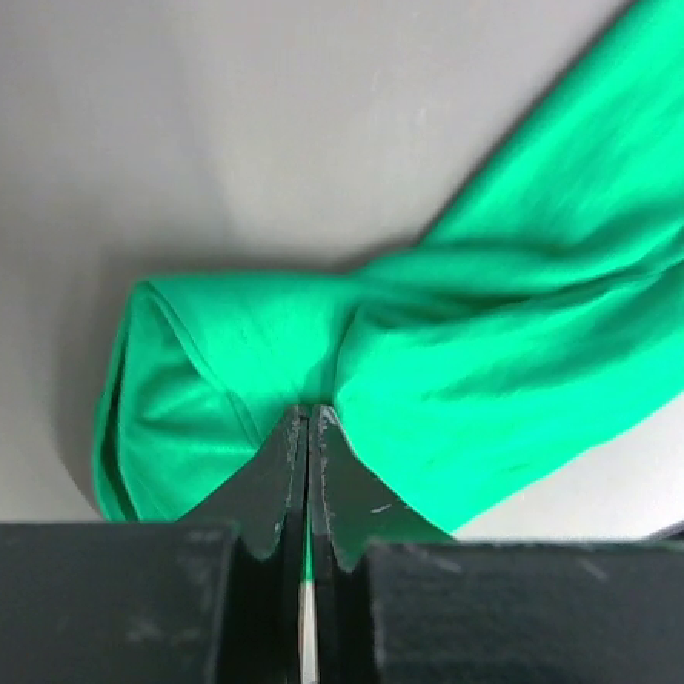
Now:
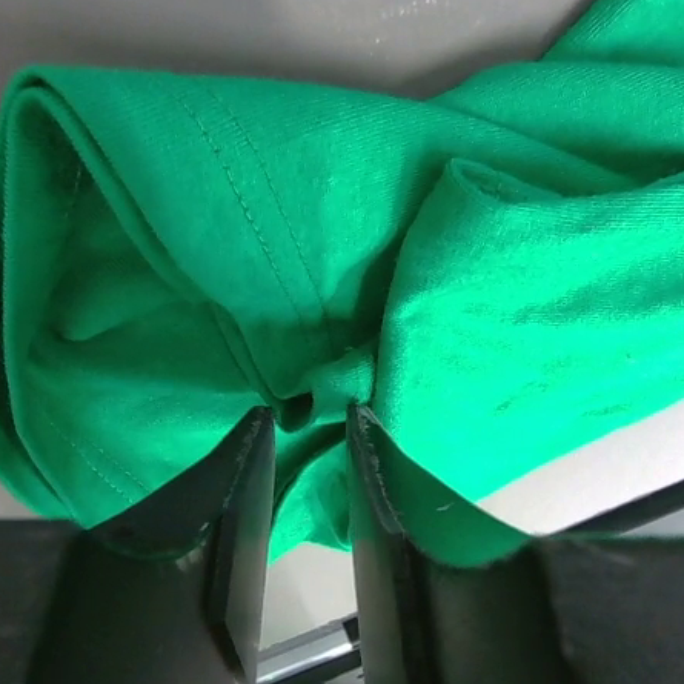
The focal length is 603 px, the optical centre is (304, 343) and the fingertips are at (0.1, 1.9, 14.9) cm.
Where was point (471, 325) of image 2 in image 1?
[391, 400]
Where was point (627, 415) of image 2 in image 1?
[534, 471]
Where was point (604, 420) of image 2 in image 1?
[517, 475]
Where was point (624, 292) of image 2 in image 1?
[491, 375]
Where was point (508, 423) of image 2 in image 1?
[439, 476]
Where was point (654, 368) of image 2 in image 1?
[536, 433]
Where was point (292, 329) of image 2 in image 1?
[278, 407]
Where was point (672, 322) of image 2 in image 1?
[529, 393]
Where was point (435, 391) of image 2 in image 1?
[377, 449]
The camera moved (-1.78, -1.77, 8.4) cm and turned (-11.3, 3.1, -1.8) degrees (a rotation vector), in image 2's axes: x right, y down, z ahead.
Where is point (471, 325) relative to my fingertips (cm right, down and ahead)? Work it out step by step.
In image 1: (391, 400)
Lens distortion: small
Without the rotation = (391, 400) rotated by (11.3, -3.1, 1.8) degrees = (358, 283)
Disparity in x = 358 - 471 = -113 px
Pixels from centre = 358 - 304 = 54 px
Depth = (focal length * move right - pixels from centre * move ahead) / disparity = (603 * (-1.78) - 54 * 8.4) / (-113) = (-1073.34 - 453.6) / (-113) = -1526.94 / (-113) = 13.5 cm
Right of the camera = (x - centre x) * depth / focal length = (471 - 304) * 13.5 / 603 = 3.7 cm
Down from the camera = (y - centre y) * depth / focal length = (325 - 343) * 13.5 / 603 = -0.4 cm
Offset = (right, down, depth) - fingertips = (3.7, -0.4, 13.5) - (0.1, 1.9, 14.9) = (3.6, -2.3, -1.4) cm
Between the fingers? no
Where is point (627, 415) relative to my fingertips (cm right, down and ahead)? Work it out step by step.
In image 1: (534, 471)
Lens distortion: small
Without the rotation = (534, 471) rotated by (11.3, -3.1, 1.8) degrees = (490, 355)
Disparity in x = 490 - 627 = -137 px
Pixels from centre = 490 - 304 = 186 px
Depth = (focal length * move right - pixels from centre * move ahead) / disparity = (603 * (-1.78) - 186 * 8.4) / (-137) = (-1073.34 - 1562.4) / (-137) = -2635.74 / (-137) = 19.2 cm
Right of the camera = (x - centre x) * depth / focal length = (627 - 304) * 19.2 / 603 = 10.3 cm
Down from the camera = (y - centre y) * depth / focal length = (415 - 343) * 19.2 / 603 = 2.3 cm
Offset = (right, down, depth) - fingertips = (10.3, 2.3, 19.2) - (0.1, 1.9, 14.9) = (10.2, 0.4, 4.3) cm
Between the fingers? no
